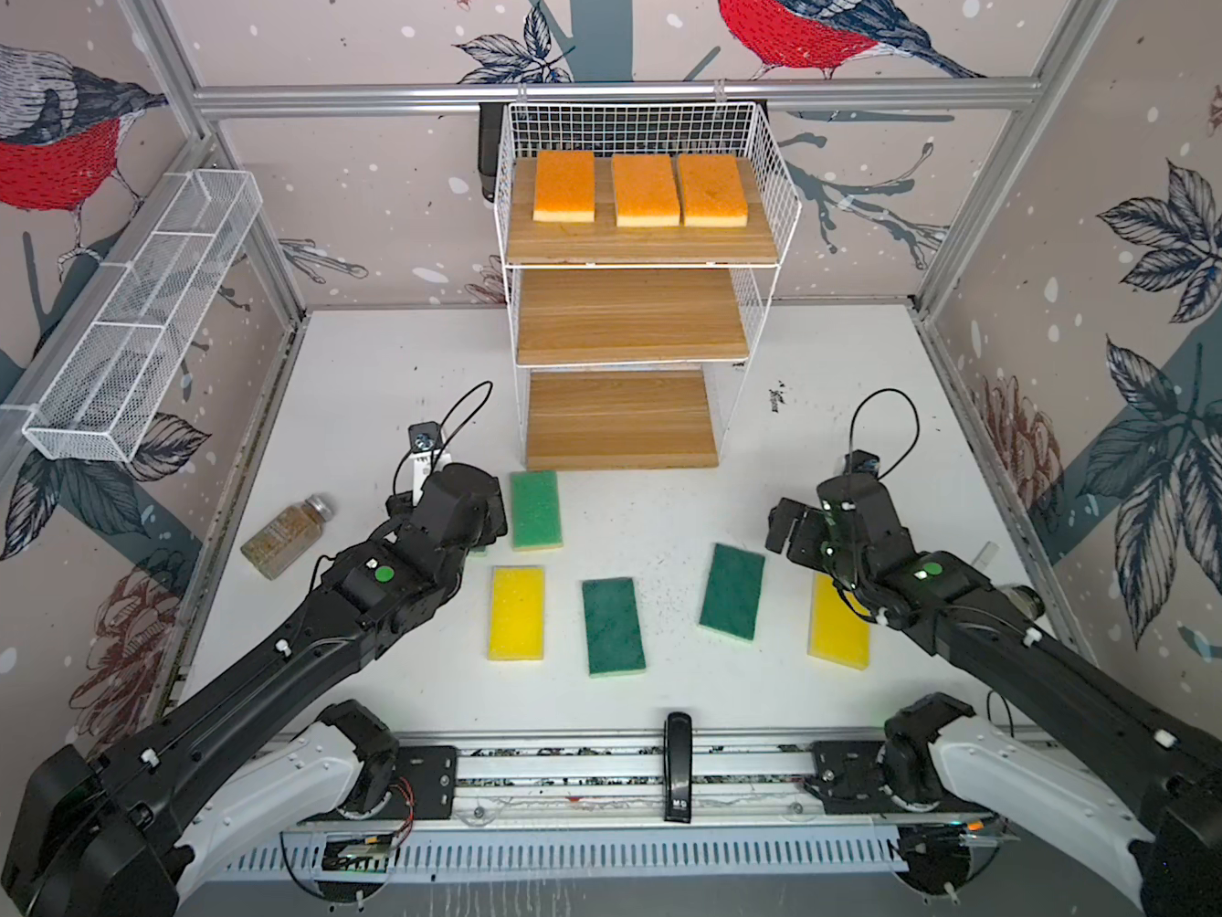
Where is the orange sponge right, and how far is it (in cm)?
(712, 194), 74.7 cm
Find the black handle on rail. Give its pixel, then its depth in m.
(677, 732), 0.750 m
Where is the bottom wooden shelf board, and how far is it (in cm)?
(577, 421), 106.0 cm
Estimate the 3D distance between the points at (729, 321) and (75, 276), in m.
0.781
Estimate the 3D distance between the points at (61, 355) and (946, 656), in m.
0.896
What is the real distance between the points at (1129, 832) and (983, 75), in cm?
90.1
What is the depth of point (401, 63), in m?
0.929
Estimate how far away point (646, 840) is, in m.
0.715
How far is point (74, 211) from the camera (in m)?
0.762
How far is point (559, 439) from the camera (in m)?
1.036
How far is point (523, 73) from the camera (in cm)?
95.6
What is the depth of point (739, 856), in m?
0.705
